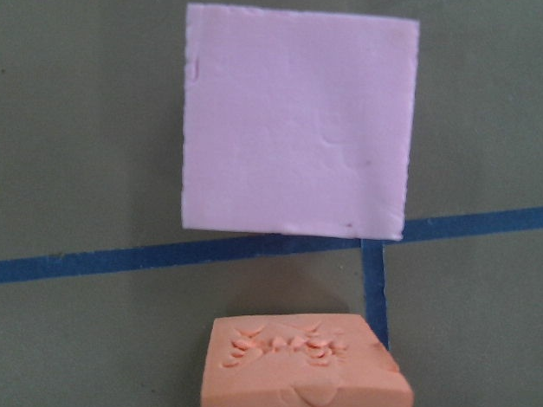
In this image, the depth of the point at <98, 383> is roughly 175 millimeters.
In this image, the depth of the point at <326, 138> is roughly 110 millimeters.
In this image, the depth of the point at <71, 140> is roughly 163 millimeters.
In this image, the depth of the point at <378, 138> is roughly 111 millimeters.
In this image, the depth of the point at <121, 22> is roughly 159 millimeters.
In this image, the depth of the point at <377, 197> is roughly 112 millimeters.
The point at <410, 76> appears at a camera distance of 109 millimeters.
